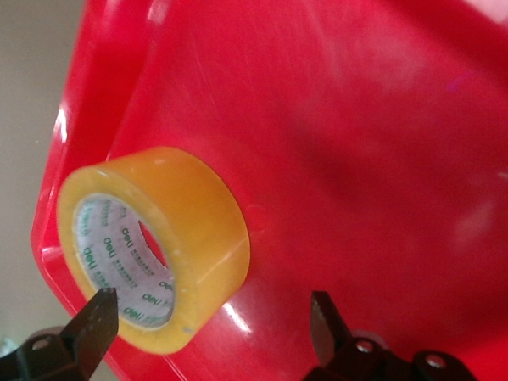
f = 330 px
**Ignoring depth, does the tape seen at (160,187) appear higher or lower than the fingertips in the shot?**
higher

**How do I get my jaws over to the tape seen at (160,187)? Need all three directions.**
2.7cm left, 5.6cm up, 0.1cm forward

